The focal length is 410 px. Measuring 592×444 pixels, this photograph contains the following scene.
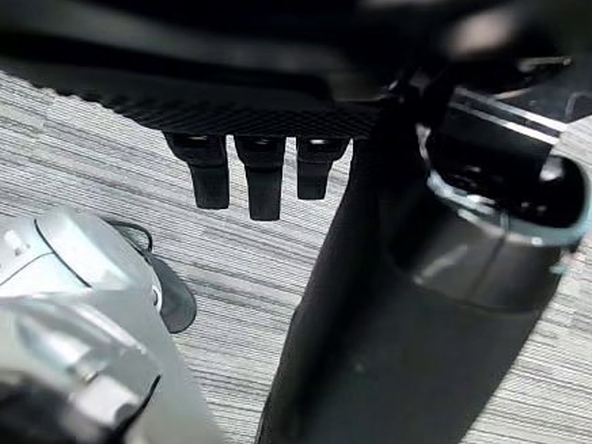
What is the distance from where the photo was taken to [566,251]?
0.201ft

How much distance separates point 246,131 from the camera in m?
0.086

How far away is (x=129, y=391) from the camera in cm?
12.6

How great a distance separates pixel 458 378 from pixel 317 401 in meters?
0.030

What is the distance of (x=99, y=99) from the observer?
0.225 ft

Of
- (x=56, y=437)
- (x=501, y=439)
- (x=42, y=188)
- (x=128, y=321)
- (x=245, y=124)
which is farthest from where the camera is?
(x=501, y=439)

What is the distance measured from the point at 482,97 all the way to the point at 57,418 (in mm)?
121

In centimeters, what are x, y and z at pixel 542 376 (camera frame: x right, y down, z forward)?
(45.1, 28.3, 74.2)

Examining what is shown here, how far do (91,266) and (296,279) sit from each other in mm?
401

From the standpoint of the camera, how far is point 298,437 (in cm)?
9.3

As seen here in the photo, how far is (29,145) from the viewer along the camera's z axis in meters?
0.531

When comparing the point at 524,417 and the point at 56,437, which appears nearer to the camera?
the point at 56,437

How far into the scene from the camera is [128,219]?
1.830 ft

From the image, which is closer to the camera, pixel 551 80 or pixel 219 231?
pixel 551 80

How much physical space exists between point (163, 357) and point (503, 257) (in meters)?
0.145

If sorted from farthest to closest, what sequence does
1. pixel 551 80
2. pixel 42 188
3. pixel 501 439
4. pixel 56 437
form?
pixel 501 439
pixel 42 188
pixel 56 437
pixel 551 80

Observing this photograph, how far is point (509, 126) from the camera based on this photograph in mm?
63

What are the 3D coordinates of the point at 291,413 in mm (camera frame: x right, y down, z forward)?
(-1, 44, 95)

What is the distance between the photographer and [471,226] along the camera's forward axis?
6.0 cm

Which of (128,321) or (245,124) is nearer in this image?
(245,124)

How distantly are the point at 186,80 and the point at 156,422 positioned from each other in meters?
0.110

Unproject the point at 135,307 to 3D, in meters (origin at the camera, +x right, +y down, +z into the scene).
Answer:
(-0.076, 0.041, 0.200)
